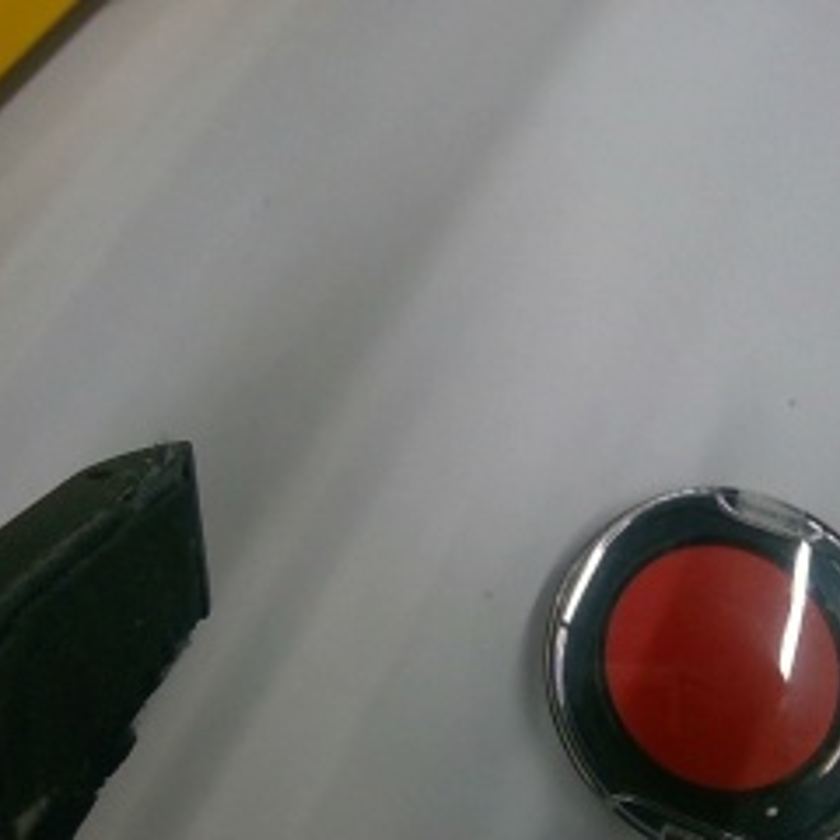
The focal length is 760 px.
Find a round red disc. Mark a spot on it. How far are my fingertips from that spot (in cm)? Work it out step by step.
Where the fingertips would meet: at (572, 470), depth ≈ 11.4 cm
Round red disc: at (726, 666), depth ≈ 13.0 cm
Ahead = object depth - fingertip depth = 13.0 - 11.4 = 1.6 cm
Right of the fingertips ≈ 2.8 cm
Down from the fingertips ≈ 3.5 cm
Distance = √(ahead² + right² + down²) = √(1.6² + 2.8² + 3.5²) = 4.8 cm
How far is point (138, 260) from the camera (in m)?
0.174
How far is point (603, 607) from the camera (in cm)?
13.5
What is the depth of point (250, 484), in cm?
15.2
